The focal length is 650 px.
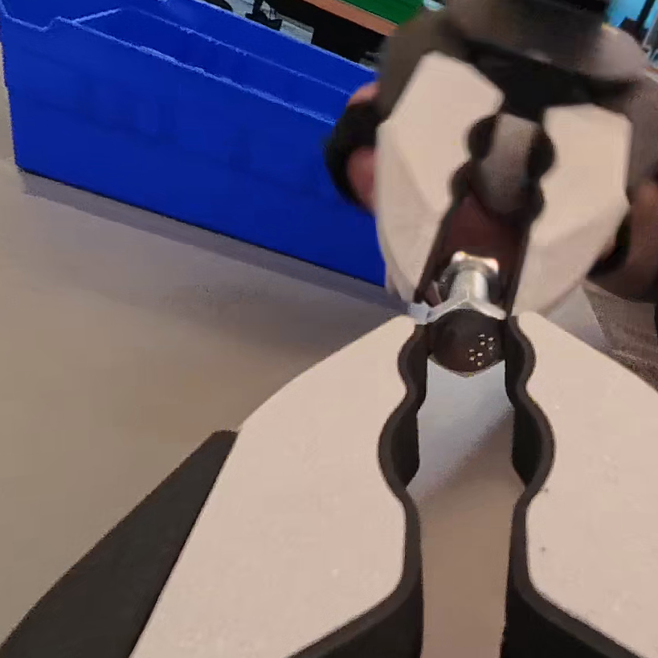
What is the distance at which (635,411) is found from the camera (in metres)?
0.089

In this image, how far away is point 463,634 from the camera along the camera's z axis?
0.250 meters

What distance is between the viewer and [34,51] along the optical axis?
433 millimetres

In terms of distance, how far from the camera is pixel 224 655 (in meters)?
0.066

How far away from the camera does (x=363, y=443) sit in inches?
3.62

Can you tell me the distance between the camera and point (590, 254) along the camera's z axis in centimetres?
16.0
